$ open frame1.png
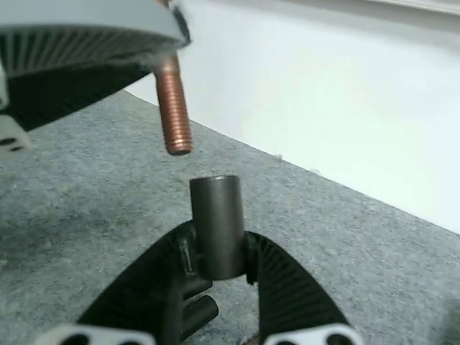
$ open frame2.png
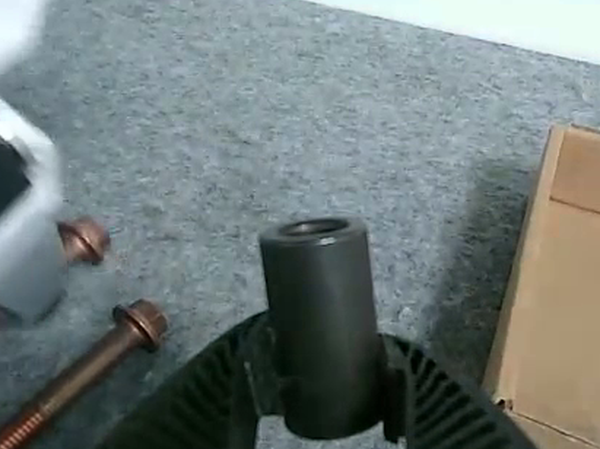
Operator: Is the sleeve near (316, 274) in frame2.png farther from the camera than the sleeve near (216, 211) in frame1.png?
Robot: no
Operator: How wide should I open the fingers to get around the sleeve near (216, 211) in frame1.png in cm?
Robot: 2 centimeters
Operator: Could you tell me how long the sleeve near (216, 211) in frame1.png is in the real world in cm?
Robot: 4 centimeters
